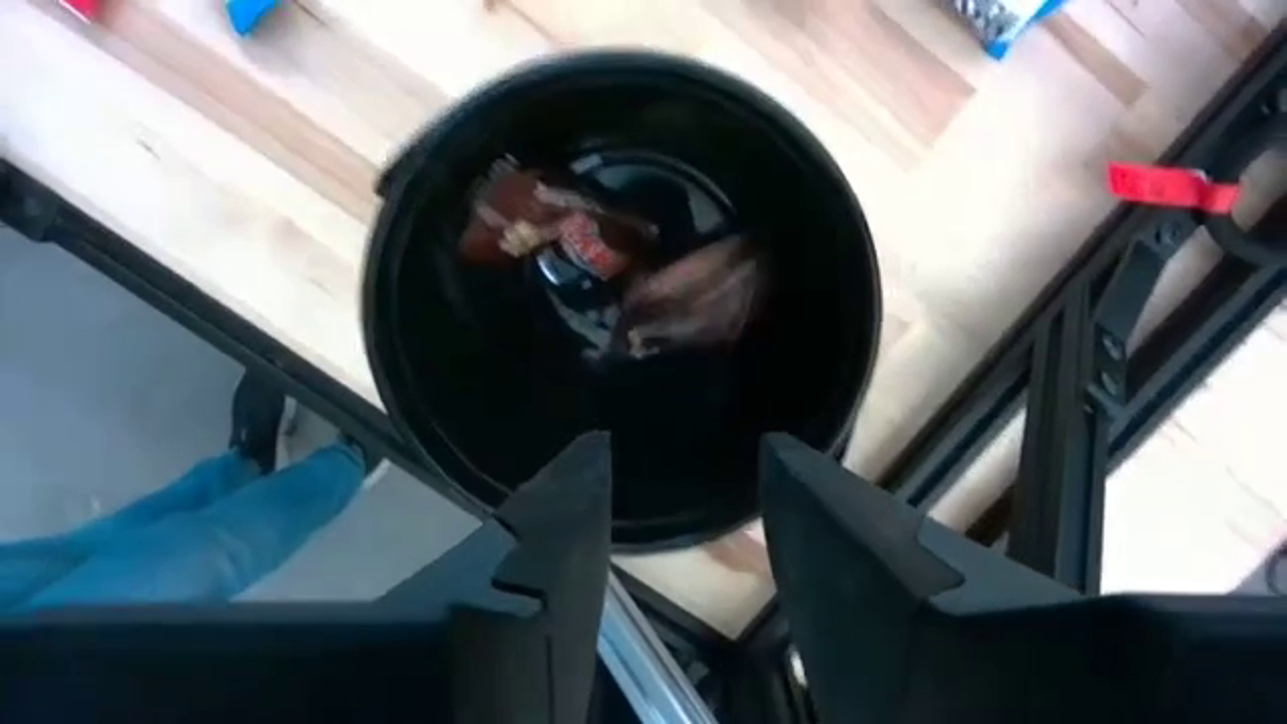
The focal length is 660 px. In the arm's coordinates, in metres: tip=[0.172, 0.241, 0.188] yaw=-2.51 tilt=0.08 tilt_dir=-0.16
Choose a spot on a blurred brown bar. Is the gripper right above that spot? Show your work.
Blurred brown bar: pixel (554, 226)
Going straight down, the gripper lands at: (690, 292)
Gap right in the image ~ -0.046 m
Gap up in the image ~ 0.027 m
Image right, in the arm's axes = (cos(yaw), sin(yaw)) = (cos(-2.51), sin(-2.51)) = (-0.807, -0.590)
Image up, in the arm's axes = (-sin(yaw), cos(yaw)) = (0.590, -0.807)
Move = gap right * image right + gap up * image up = -0.046 * (-0.807, -0.590) + 0.027 * (0.590, -0.807) = (0.053, 0.005) m
Goal = tip + move = (0.172, 0.241) + (0.053, 0.005) = (0.225, 0.246) m
Length of the move = sqrt(0.053**2 + 0.005**2) = 0.053 m
Lined up (within 0.02 m)? 0.053 >= 0.02, so no
